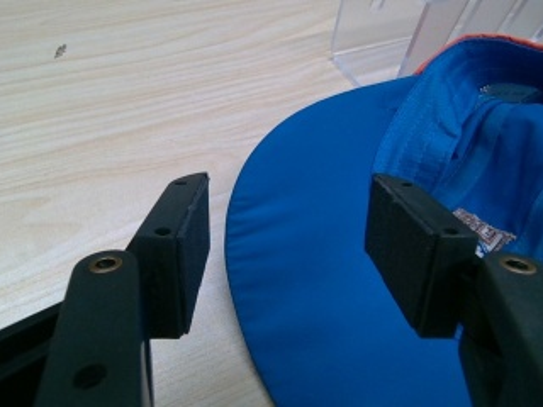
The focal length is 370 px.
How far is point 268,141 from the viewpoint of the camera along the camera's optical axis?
5.90 inches

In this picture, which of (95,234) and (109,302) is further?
(95,234)

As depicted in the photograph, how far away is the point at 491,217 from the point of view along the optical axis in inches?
6.86

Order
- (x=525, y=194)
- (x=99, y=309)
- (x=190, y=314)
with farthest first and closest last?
(x=525, y=194) → (x=190, y=314) → (x=99, y=309)

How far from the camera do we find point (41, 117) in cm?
20.5

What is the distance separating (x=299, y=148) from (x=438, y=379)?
104 millimetres

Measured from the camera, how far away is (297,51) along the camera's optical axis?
0.260 meters

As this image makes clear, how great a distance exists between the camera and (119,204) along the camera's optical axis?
17.6 centimetres

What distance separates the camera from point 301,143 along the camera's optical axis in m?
0.155

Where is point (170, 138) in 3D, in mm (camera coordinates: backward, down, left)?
(-203, -36, 56)

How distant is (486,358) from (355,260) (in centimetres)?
9.0

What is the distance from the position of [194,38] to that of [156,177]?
12.8cm

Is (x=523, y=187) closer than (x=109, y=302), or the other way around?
(x=109, y=302)

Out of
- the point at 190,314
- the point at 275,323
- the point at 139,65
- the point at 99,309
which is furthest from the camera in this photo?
the point at 139,65

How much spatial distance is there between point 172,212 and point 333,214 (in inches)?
3.51

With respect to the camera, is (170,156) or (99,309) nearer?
(99,309)

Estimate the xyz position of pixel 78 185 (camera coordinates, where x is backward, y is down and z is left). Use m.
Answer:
(-0.180, -0.009, 0.096)

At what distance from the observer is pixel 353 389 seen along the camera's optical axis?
0.134 m

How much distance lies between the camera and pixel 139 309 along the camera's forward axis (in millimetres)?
60

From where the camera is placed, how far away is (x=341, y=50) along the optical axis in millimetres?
259

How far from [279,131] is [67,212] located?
0.107m

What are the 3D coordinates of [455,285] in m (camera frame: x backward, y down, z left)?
(-0.079, 0.018, -0.039)

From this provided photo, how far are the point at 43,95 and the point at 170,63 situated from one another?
0.260 feet
